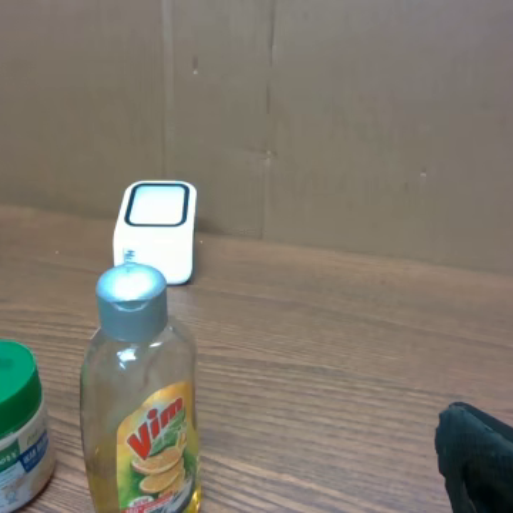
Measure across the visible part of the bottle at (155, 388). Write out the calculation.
Physical size: about 5.3 cm
Edges: (82, 390), (195, 387)
Size in the image = sqrt((195 - 82)^2 + (390 - 387)^2) = 113 px
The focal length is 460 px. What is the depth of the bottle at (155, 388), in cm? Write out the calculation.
Depth = focal length * physical size / size in the image = 460 * 5.3 / 113 = 21.6 cm
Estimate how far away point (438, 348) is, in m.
0.425
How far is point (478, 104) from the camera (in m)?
0.503
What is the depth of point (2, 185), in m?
0.793
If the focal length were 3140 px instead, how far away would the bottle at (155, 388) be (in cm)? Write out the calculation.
Depth = focal length * physical size / size in the image = 3140 * 5.3 / 113 = 147.3 cm
